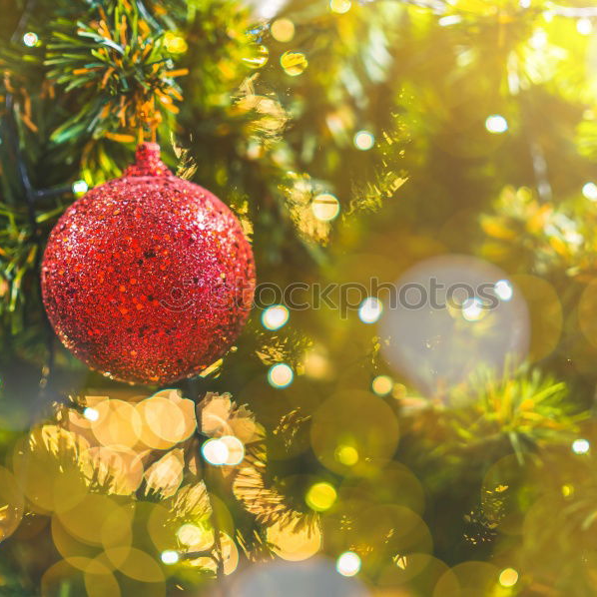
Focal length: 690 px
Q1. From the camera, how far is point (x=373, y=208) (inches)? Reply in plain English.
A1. About 11.7 inches from the camera.

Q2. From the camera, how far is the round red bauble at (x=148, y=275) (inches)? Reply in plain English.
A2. About 8.7 inches from the camera.

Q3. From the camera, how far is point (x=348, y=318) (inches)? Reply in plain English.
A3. About 11.7 inches from the camera.

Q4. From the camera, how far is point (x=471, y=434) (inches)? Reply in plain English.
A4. About 10.7 inches from the camera.

